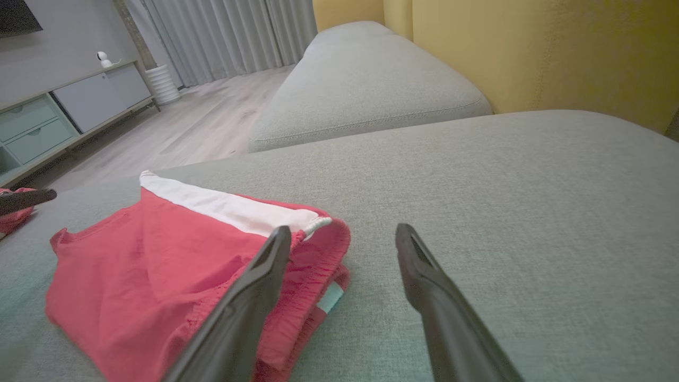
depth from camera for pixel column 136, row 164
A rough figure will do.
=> 158cm
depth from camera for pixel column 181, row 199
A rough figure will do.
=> 27cm
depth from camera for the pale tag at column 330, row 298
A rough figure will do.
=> 17cm
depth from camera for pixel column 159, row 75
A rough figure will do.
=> 274cm
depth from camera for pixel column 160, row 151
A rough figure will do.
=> 168cm
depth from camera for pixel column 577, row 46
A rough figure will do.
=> 39cm
